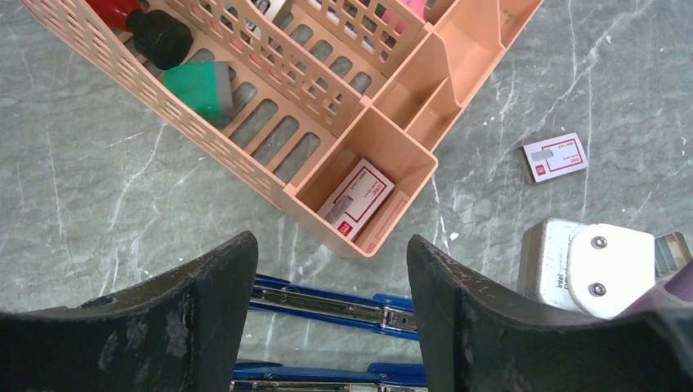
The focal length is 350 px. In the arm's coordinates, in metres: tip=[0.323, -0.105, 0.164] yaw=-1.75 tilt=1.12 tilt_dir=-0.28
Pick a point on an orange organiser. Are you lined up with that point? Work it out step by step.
Orange organiser: pixel (426, 61)
Going straight down, the gripper lands at: (301, 257)
Error right in the image ≈ 0.089 m
Error up in the image ≈ 0.154 m
Image right, in the arm's axes = (cos(yaw), sin(yaw)) = (cos(-1.75), sin(-1.75)) = (-0.178, -0.984)
Image up, in the arm's axes = (-sin(yaw), cos(yaw)) = (0.984, -0.178)
Move = error right × image right + error up × image up = 0.089 × (-0.178, -0.984) + 0.154 × (0.984, -0.178) = (0.136, -0.115) m
New position = tip + move = (0.323, -0.105) + (0.136, -0.115) = (0.459, -0.220) m
Length of the move = √(0.136² + (-0.115)²) = 0.178 m
Lined up (within 0.02 m)? 0.178 ≥ 0.02, so no
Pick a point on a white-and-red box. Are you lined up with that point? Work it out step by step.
White-and-red box: pixel (357, 198)
Going straight down, the gripper lands at: (301, 257)
Error right in the image ≈ 0.044 m
Error up in the image ≈ 0.050 m
Image right, in the arm's axes = (cos(yaw), sin(yaw)) = (cos(-1.75), sin(-1.75)) = (-0.178, -0.984)
Image up, in the arm's axes = (-sin(yaw), cos(yaw)) = (0.984, -0.178)
Move = error right × image right + error up × image up = 0.044 × (-0.178, -0.984) + 0.050 × (0.984, -0.178) = (0.041, -0.052) m
New position = tip + move = (0.323, -0.105) + (0.041, -0.052) = (0.364, -0.157) m
Length of the move = √(0.041² + (-0.052)²) = 0.066 m
Lined up (within 0.02 m)? 0.066 ≥ 0.02, so no
